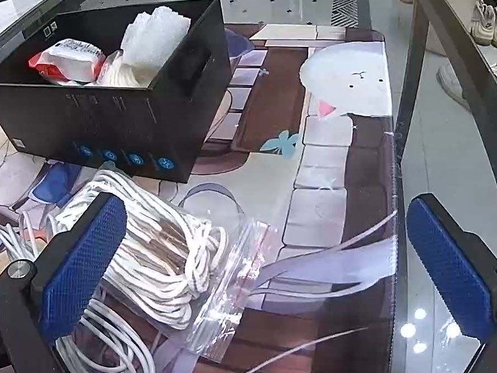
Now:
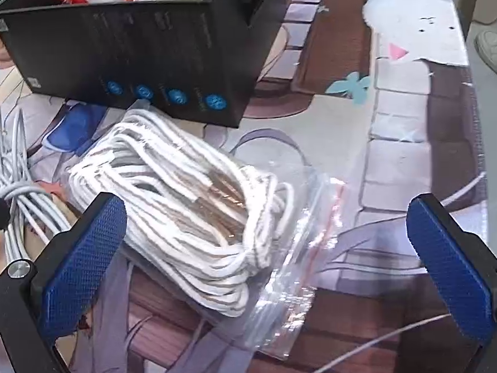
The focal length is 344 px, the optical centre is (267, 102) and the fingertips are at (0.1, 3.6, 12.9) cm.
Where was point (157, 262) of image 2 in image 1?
[122, 289]
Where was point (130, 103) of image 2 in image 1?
[99, 164]
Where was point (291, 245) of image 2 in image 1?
[224, 274]
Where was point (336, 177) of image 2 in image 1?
[262, 221]
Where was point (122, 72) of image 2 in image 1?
[91, 140]
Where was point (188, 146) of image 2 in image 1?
[143, 200]
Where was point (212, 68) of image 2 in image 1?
[159, 139]
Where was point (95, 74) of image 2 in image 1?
[69, 140]
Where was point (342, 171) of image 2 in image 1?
[269, 216]
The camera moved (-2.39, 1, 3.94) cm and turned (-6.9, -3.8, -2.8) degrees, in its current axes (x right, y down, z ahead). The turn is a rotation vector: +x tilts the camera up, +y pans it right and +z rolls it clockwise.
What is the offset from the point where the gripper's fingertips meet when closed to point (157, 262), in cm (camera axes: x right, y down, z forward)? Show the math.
Match in image 1: (122, 289)
Lens distortion: too large to triangulate
Estimated depth ≈ 11.4 cm
Right of the camera ≈ -4.1 cm
Down from the camera ≈ 6.0 cm
Offset = (right, down, depth) - fingertips = (-4.1, 6.0, 11.4) - (0.1, 3.6, 12.9) = (-4.2, 2.4, -1.5) cm
Between the fingers? no
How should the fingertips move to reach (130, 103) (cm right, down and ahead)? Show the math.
Match in image 1: (99, 164)
Lens distortion: too large to triangulate
Estimated depth ≈ 19.1 cm
Right of the camera ≈ -8.0 cm
Down from the camera ≈ 0.1 cm
Offset = (right, down, depth) - fingertips = (-8.0, 0.1, 19.1) - (0.1, 3.6, 12.9) = (-8.1, -3.5, 6.2) cm
Between the fingers? no
